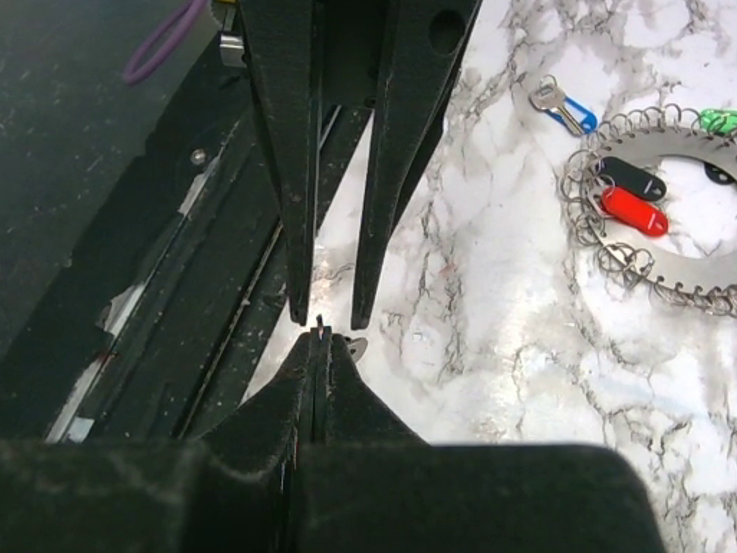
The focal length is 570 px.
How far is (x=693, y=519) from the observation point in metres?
0.301

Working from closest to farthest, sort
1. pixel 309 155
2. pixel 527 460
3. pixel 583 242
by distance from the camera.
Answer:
pixel 527 460 < pixel 309 155 < pixel 583 242

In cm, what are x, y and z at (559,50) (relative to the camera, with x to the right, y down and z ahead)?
(15.7, -18.6, 46.8)

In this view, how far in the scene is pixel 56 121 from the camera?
1.426 feet

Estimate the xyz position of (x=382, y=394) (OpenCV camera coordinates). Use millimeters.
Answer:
(8, 69, 333)

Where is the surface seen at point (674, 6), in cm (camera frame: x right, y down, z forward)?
(26.5, -23.4, 49.3)

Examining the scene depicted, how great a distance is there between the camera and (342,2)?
0.149 m

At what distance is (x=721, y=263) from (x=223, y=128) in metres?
0.359

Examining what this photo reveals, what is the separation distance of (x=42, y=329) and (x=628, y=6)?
1.738ft

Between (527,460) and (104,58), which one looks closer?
(527,460)

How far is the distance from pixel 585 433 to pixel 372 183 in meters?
0.243

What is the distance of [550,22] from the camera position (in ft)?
1.589

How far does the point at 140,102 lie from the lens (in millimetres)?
443

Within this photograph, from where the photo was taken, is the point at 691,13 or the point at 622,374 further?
the point at 691,13

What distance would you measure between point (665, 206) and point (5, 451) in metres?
0.431

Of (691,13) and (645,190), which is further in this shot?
(691,13)

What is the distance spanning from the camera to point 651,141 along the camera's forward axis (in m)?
0.417

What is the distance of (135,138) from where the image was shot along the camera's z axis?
42.5 centimetres

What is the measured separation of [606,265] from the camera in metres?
0.373

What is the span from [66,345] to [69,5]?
342mm

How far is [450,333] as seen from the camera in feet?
1.151

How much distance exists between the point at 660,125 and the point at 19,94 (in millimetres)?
505

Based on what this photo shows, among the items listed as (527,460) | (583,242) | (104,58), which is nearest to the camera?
(527,460)
